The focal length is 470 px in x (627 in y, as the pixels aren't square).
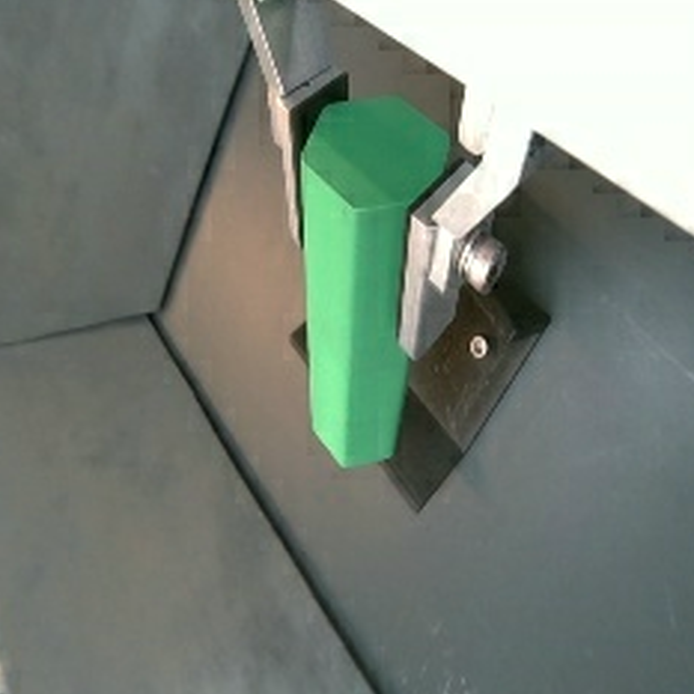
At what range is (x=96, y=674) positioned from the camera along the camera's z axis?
33.4cm

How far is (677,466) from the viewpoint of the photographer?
22.6 centimetres

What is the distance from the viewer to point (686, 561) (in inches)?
8.89

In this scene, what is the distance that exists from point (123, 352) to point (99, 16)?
8.31 inches

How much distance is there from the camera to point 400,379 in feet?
0.519

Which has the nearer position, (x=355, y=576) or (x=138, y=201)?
(x=355, y=576)

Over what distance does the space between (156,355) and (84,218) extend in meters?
0.107

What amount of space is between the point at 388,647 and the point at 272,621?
0.087 meters

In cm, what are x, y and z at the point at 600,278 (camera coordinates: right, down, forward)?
(13.1, -2.7, 24.0)

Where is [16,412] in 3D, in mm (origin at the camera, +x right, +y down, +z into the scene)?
(-301, 45, 417)

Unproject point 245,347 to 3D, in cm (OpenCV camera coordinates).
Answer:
(-8.4, 0.0, 38.6)

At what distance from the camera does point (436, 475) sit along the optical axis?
273mm

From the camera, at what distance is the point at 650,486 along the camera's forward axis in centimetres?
23.3

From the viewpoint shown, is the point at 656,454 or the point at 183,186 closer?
the point at 656,454

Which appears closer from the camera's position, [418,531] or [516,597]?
[516,597]

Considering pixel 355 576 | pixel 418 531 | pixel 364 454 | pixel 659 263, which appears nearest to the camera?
pixel 364 454

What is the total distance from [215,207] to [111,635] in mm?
267

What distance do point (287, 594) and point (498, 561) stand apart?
0.161 metres

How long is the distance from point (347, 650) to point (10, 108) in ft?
1.334

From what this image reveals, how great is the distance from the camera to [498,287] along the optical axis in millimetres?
236

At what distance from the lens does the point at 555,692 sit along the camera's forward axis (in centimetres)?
26.4

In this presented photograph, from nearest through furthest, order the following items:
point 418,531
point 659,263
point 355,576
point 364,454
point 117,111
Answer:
1. point 364,454
2. point 659,263
3. point 418,531
4. point 355,576
5. point 117,111

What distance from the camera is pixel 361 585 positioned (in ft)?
1.101
